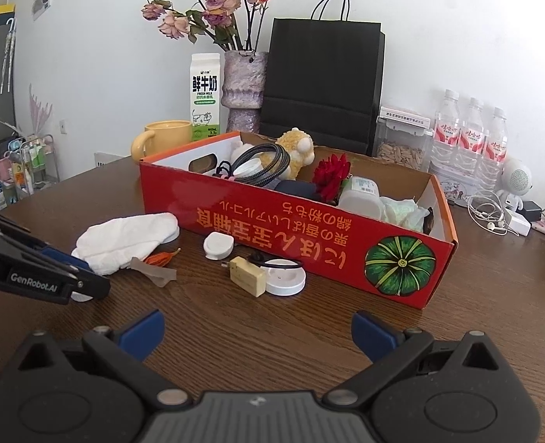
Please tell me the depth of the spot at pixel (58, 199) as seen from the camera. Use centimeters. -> It's roughly 37.1cm from the lens.
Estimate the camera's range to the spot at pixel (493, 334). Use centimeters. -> I'd say 19.8cm.
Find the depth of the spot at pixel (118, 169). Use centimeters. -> Depth: 50.0cm.
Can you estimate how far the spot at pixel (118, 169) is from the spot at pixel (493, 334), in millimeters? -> I get 625mm.
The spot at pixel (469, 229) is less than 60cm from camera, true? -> yep
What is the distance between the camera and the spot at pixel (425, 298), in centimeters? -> The spot at pixel (425, 298) sits about 22.0cm away.
